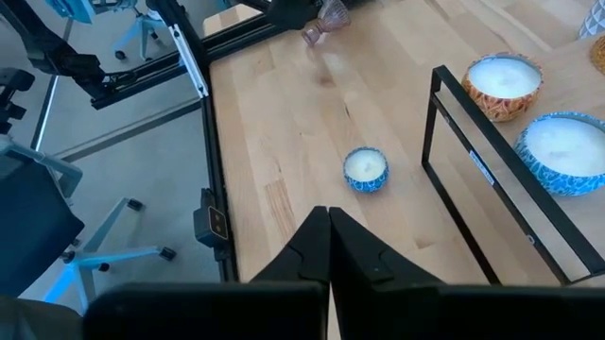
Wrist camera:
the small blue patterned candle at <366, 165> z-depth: 43.0 centimeters
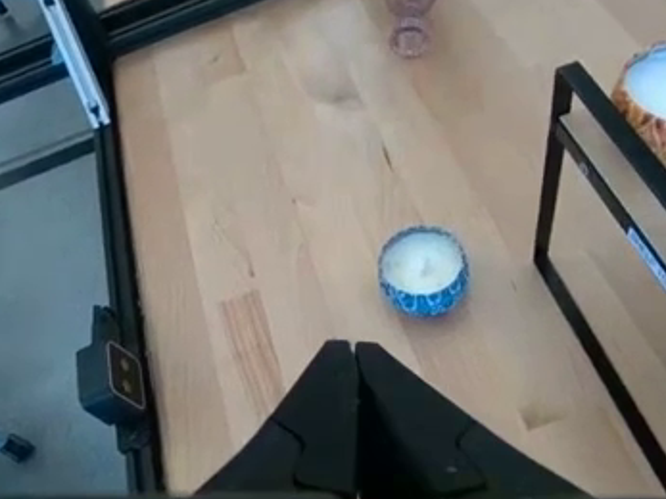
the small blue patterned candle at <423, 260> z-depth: 44.0 centimeters
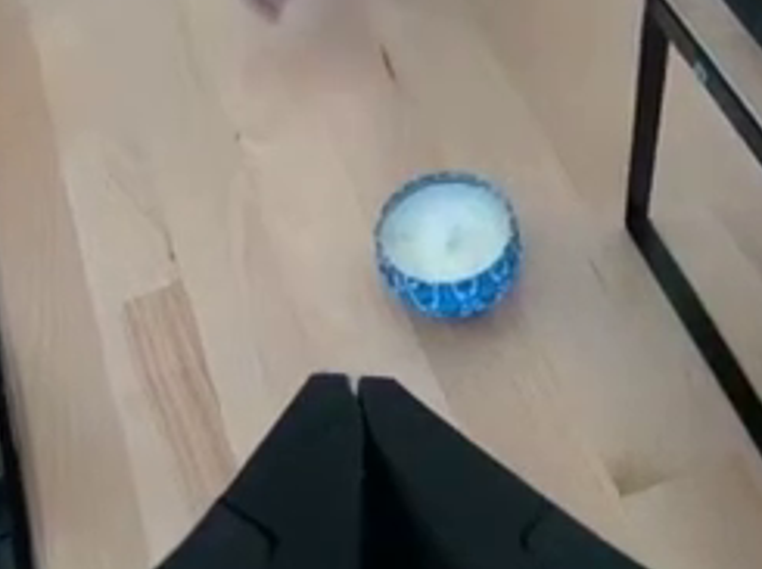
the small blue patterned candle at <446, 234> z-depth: 44.0 centimeters
